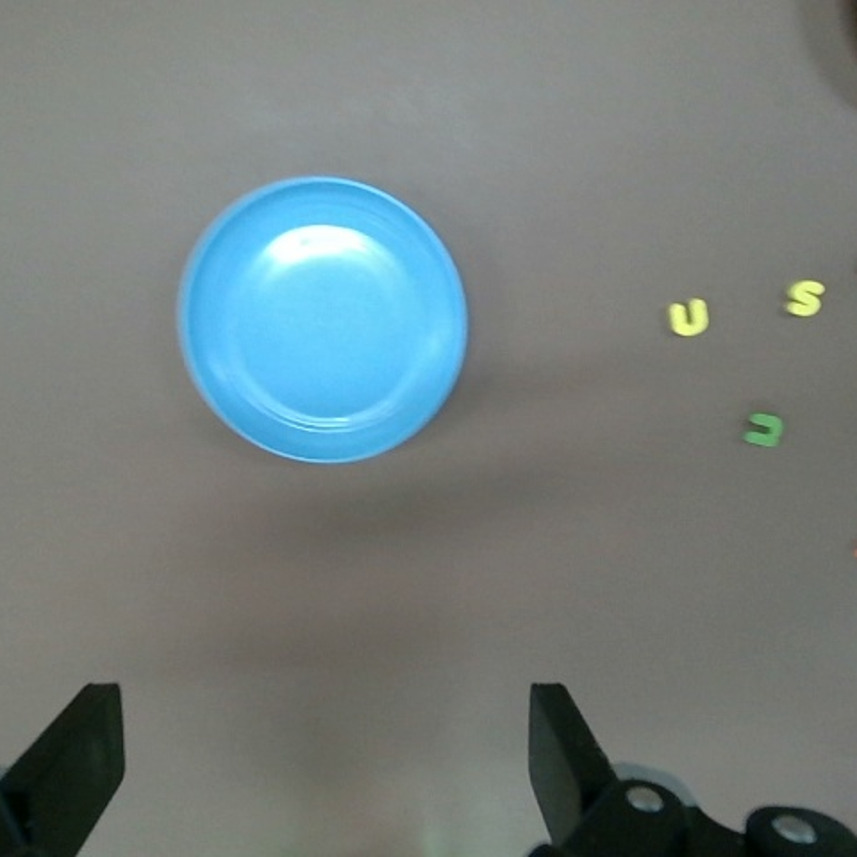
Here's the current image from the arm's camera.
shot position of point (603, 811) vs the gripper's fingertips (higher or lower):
Lower
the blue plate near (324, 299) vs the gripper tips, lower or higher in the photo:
Higher
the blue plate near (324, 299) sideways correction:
Left 2.4cm
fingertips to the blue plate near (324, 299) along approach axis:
34.1cm
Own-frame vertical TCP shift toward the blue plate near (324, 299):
Up
